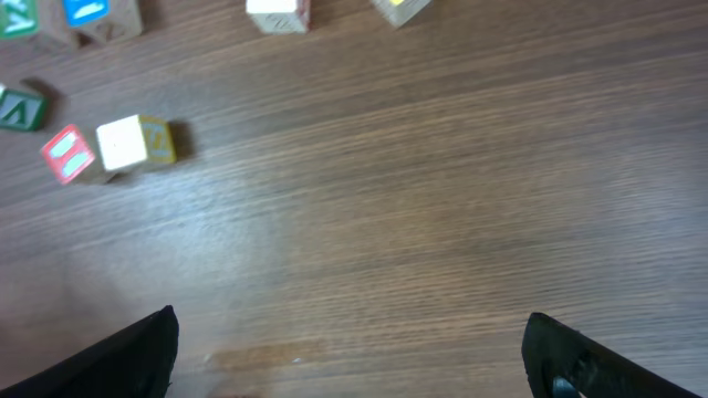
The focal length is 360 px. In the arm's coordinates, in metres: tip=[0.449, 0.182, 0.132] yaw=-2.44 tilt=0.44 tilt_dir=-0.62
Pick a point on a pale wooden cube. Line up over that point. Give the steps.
Pale wooden cube: at (33, 21)
Where the gripper would land: (375, 252)
Offset right in the picture ≈ -0.224 m
Offset up in the picture ≈ 0.150 m
Picture right, in the arm's axes = (cos(yaw), sin(yaw)) = (cos(-2.44), sin(-2.44)) = (-0.764, -0.645)
Picture up, in the arm's axes = (-sin(yaw), cos(yaw)) = (0.645, -0.764)
Move = offset right × picture right + offset up × picture up = -0.224 × (-0.764, -0.645) + 0.150 × (0.645, -0.764) = (0.268, 0.030) m
New position = tip + move = (0.449, 0.182) + (0.268, 0.030) = (0.717, 0.212) m
Length of the move = √(0.268² + 0.030²) = 0.270 m
Lined up before the move (within 0.02 m)? 0.270 ≥ 0.02, so no
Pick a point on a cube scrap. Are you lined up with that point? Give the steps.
Cube scrap: at (104, 18)
Where the gripper would land: (375, 252)
Offset right in the picture ≈ -0.174 m
Offset up in the picture ≈ 0.150 m
Picture right, in the arm's axes = (cos(yaw), sin(yaw)) = (cos(-2.44), sin(-2.44)) = (-0.764, -0.645)
Picture up, in the arm's axes = (-sin(yaw), cos(yaw)) = (0.645, -0.764)
Move = offset right × picture right + offset up × picture up = -0.174 × (-0.764, -0.645) + 0.150 × (0.645, -0.764) = (0.230, -0.002) m
New position = tip + move = (0.449, 0.182) + (0.230, -0.002) = (0.679, 0.180) m
Length of the move = √(0.230² + (-0.002)²) = 0.230 m
Lined up (within 0.02 m)? 0.230 ≥ 0.02, so no
